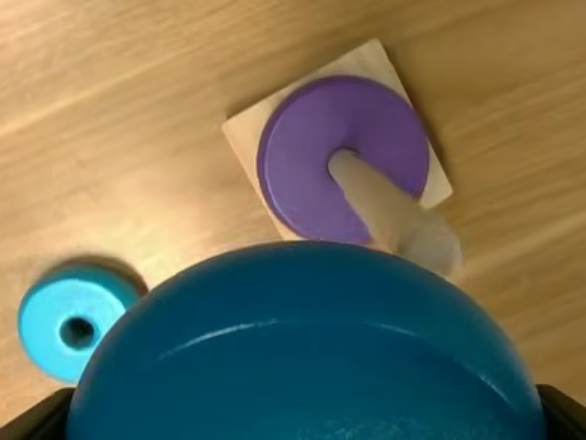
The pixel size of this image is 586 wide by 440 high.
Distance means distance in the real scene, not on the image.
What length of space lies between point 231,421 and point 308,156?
197mm

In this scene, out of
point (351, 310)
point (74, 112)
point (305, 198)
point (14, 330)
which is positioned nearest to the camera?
point (351, 310)

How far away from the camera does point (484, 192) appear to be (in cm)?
30.6

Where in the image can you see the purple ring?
[302, 164]

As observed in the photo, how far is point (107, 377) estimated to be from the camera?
75 mm

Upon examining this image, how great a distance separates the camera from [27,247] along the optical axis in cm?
30.3

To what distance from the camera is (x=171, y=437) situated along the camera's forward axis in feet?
0.241

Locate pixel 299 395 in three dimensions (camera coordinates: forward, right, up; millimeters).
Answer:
(71, 1, -21)

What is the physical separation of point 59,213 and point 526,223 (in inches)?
9.52

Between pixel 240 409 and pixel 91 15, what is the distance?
0.836 feet

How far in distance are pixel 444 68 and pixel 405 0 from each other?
0.038m

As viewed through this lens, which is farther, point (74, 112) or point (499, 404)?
point (74, 112)

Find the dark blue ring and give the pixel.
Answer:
(313, 285)

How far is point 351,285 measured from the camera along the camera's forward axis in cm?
7.3

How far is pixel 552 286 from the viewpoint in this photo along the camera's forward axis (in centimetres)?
32.0

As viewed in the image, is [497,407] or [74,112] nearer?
[497,407]

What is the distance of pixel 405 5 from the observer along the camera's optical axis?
284mm

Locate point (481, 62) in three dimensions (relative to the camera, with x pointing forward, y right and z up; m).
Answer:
(0.291, 0.093, 0.078)

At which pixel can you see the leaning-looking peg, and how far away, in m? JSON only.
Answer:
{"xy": [385, 203], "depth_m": 0.154}

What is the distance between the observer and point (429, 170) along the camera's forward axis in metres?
0.280
